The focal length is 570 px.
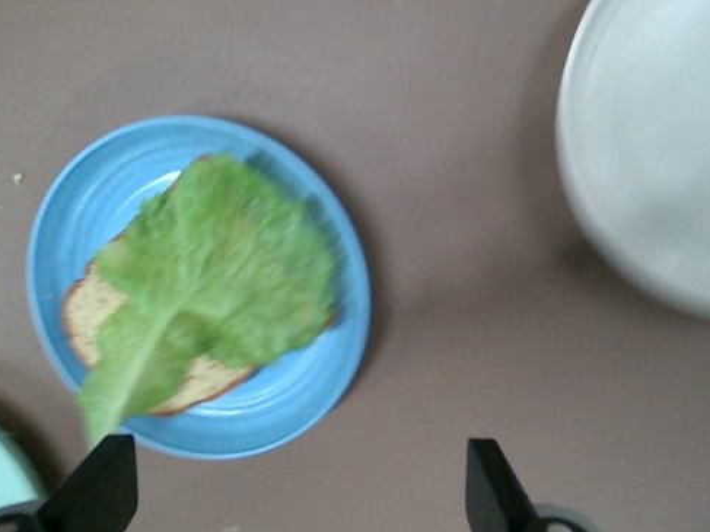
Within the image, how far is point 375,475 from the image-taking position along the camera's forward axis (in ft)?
1.142

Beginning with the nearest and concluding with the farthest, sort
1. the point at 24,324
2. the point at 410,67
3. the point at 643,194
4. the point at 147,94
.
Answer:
the point at 643,194
the point at 410,67
the point at 147,94
the point at 24,324

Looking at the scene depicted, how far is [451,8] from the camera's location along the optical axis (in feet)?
0.897

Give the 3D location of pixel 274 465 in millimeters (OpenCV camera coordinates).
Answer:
(-51, 126, 359)

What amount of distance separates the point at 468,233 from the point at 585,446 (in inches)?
5.47

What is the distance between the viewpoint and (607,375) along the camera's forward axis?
309 millimetres

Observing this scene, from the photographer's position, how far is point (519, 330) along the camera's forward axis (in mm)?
310

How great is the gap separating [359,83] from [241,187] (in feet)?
0.269

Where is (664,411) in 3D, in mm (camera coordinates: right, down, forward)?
(167, 79, 309)

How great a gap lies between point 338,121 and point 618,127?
13.6 centimetres

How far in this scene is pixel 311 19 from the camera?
286mm

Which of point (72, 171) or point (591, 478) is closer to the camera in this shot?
point (72, 171)

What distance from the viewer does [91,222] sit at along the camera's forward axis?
31.7 cm

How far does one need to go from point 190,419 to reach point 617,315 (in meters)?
0.250

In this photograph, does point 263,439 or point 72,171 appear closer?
point 72,171

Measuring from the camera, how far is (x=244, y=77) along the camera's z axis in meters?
0.299

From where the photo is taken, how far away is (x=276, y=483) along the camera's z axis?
0.361 meters

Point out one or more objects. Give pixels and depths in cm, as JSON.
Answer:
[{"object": "ruffled green lettuce leaf", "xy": [225, 258], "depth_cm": 27.7}, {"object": "blue plate", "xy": [292, 405], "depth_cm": 32.7}]
